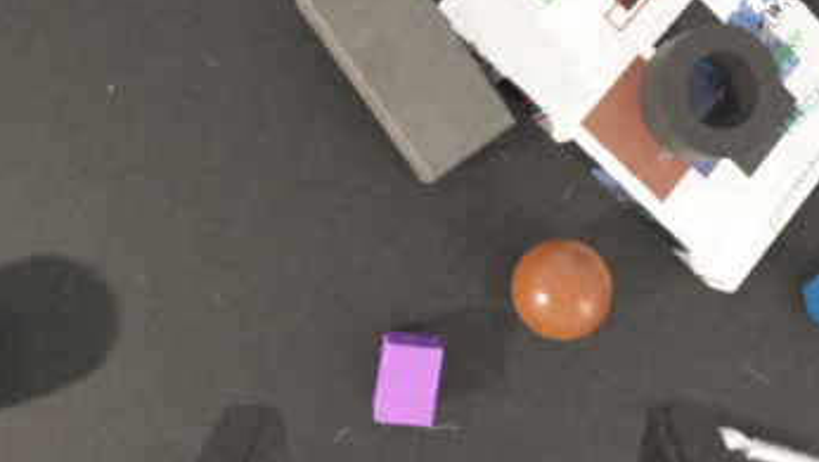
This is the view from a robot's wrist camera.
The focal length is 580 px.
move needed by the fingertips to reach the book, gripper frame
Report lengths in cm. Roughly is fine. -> right 6, then up 5, then forward 17
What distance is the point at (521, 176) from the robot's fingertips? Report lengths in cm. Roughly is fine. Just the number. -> 14
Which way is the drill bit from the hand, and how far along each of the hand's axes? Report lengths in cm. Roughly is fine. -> right 14, then down 13, then forward 9
